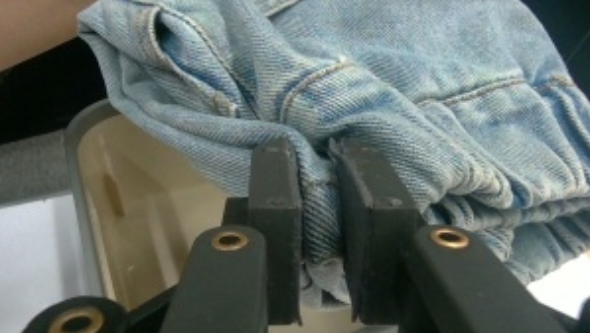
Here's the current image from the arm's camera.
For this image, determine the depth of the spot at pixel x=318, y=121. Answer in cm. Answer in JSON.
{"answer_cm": 11.5}
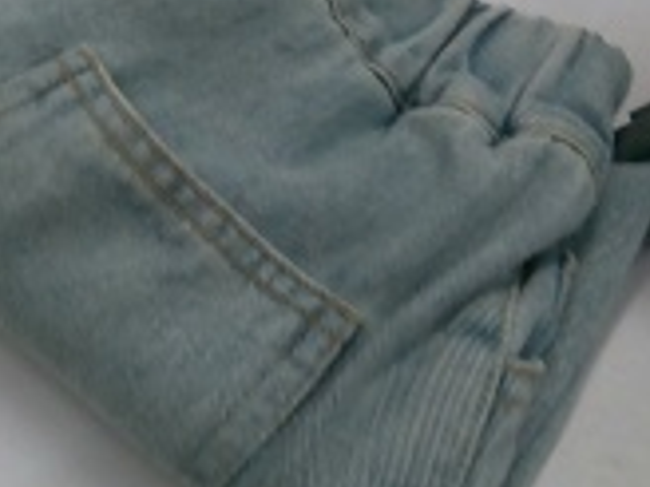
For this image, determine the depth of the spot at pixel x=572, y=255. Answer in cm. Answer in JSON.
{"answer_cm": 23.1}
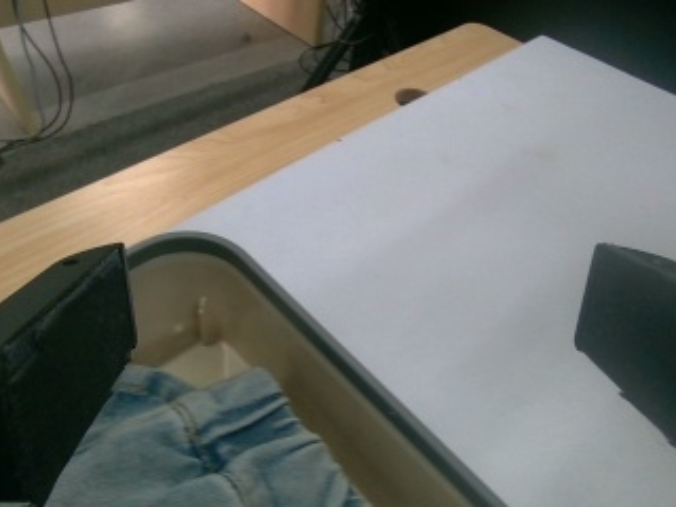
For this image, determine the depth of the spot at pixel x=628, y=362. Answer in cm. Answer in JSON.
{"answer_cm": 8.6}
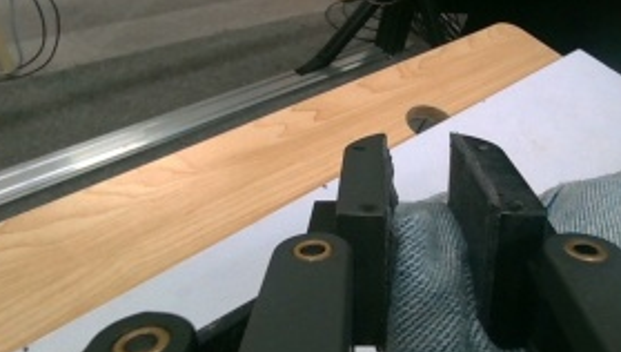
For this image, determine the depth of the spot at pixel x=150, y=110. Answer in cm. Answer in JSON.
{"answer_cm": 137.9}
